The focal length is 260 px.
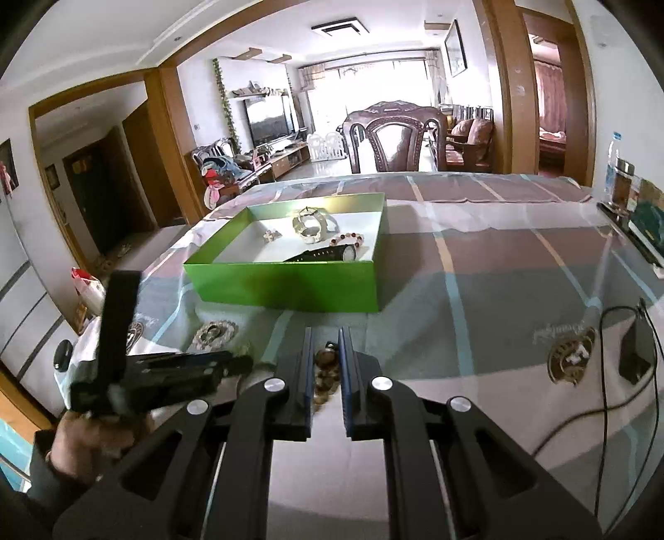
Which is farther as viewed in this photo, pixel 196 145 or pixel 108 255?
pixel 108 255

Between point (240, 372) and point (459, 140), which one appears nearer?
point (240, 372)

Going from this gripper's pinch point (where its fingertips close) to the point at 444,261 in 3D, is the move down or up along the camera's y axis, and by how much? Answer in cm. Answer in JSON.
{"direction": "up", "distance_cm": 4.9}

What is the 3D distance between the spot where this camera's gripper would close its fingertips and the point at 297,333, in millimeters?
169

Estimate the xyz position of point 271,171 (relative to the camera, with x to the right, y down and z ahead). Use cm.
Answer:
(-91.1, -158.3, 382.0)

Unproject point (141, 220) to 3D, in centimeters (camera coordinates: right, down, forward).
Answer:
(-327.6, -87.3, 353.9)

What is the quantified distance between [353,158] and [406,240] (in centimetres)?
77.4

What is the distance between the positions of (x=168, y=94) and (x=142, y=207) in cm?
199.7

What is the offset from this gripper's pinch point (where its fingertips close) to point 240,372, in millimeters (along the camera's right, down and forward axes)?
(-87, 62, 94)

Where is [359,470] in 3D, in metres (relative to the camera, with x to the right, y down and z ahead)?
(0.025, 0.158, 0.155)

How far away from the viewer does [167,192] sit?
316.7 cm

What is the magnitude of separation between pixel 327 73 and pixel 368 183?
230.58 inches

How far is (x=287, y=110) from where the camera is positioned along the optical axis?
4732mm

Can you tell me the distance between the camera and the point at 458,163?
84.06 inches

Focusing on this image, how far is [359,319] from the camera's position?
11.41 inches

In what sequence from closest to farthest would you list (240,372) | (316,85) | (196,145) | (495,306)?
1. (240,372)
2. (495,306)
3. (196,145)
4. (316,85)

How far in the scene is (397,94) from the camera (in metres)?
4.570

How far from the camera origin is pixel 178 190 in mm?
2911

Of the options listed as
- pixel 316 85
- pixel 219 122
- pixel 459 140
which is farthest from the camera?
pixel 316 85

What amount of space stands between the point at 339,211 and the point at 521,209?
39.2 centimetres

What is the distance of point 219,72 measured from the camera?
2.820 meters

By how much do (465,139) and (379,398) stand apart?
3.201 m

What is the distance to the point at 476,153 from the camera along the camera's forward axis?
2.061 m

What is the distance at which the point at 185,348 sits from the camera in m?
0.293

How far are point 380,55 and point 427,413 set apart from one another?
639.1 cm

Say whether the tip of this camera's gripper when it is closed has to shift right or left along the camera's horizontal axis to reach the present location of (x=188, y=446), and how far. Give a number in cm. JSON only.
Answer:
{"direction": "left", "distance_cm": 3.5}

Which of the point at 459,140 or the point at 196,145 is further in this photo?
the point at 196,145
